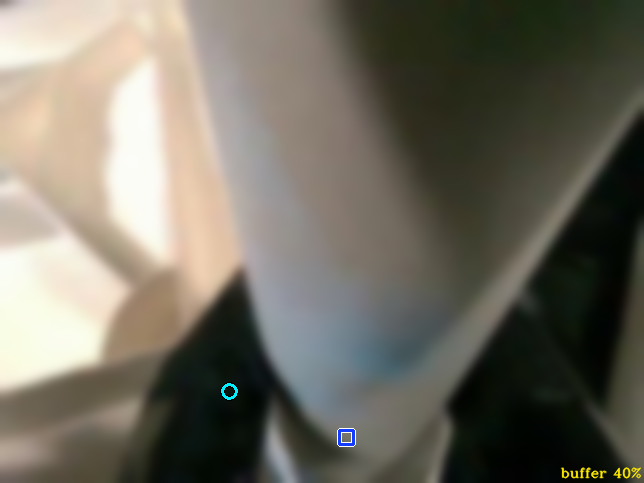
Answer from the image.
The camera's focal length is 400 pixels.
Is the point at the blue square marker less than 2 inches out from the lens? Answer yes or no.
no
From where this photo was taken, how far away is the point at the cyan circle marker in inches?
2.8 inches
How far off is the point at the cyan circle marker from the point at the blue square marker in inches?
1.1 inches
